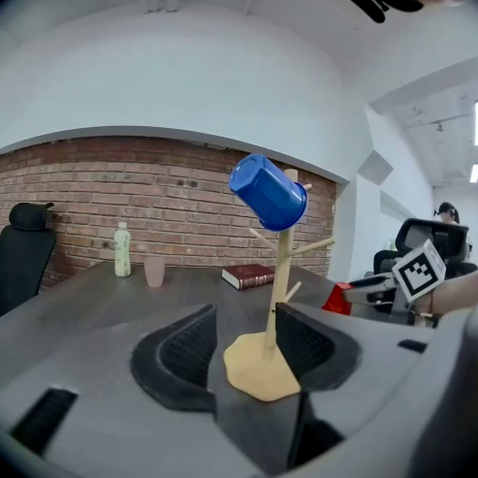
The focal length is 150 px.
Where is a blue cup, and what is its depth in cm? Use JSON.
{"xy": [277, 199], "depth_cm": 14.5}
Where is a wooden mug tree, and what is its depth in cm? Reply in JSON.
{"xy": [245, 362], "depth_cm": 20.9}
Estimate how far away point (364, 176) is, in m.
0.92
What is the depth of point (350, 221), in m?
0.94
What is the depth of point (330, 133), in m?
0.85
